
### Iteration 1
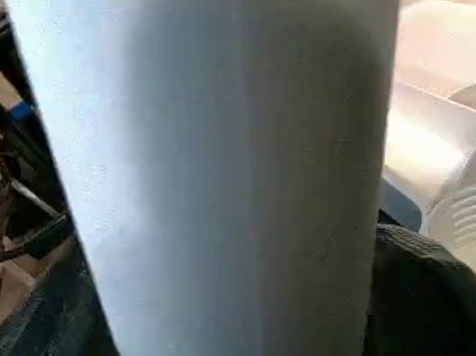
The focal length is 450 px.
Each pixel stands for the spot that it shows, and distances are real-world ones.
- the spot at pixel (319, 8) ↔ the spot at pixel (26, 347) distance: 57 mm

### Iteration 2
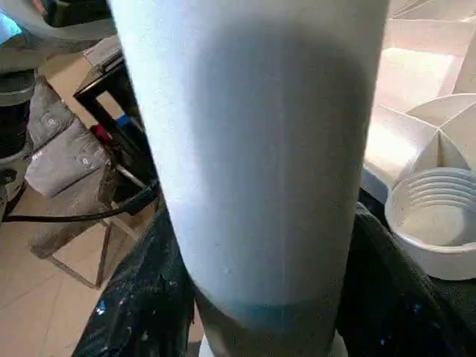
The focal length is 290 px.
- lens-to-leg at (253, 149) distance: 48 mm
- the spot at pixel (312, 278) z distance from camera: 64 mm
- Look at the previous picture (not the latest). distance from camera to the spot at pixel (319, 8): 44 mm

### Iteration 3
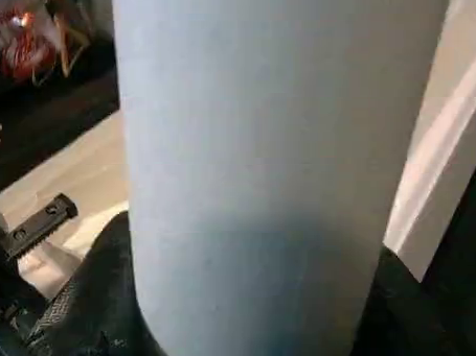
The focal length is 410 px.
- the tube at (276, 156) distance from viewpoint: 50 mm
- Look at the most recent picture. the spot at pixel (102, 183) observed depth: 351 mm
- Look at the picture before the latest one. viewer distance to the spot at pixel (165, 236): 73 mm
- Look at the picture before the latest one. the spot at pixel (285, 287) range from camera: 64 mm
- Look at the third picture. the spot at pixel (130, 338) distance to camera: 66 mm
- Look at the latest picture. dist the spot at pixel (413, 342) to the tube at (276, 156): 39 mm
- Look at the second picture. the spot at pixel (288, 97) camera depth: 44 mm
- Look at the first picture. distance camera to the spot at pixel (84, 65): 47 mm
